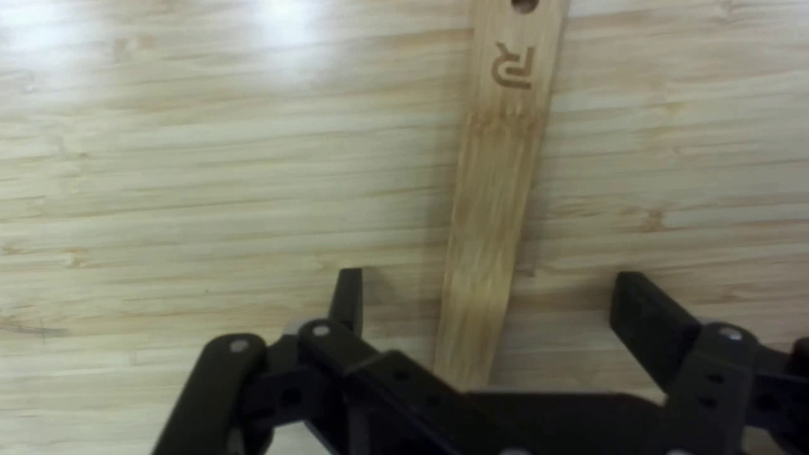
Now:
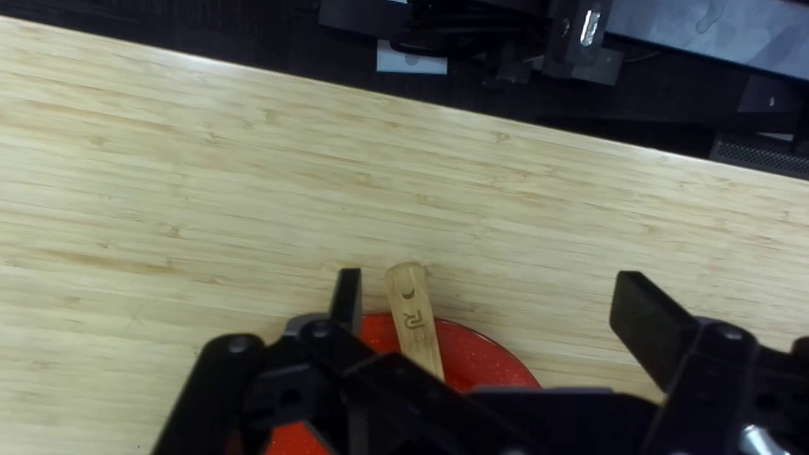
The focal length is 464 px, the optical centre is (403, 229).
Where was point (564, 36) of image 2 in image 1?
out of view
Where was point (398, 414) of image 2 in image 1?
on the gripper
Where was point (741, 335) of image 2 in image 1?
on the gripper
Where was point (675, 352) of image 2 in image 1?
on the gripper
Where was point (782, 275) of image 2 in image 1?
out of view
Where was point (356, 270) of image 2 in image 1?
on the gripper
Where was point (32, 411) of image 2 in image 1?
out of view
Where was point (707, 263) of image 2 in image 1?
out of view
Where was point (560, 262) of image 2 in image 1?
out of view
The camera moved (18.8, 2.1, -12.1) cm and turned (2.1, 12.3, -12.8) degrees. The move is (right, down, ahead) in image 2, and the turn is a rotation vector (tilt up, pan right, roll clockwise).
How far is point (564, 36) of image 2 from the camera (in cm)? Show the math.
Same point in image 1: out of view, so can't triangulate
Estimated depth ≈ 23.1 cm
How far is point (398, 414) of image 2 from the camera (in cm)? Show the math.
Same point in image 1: it moves with the camera, so can't triangulate
Estimated depth ≈ 8.3 cm
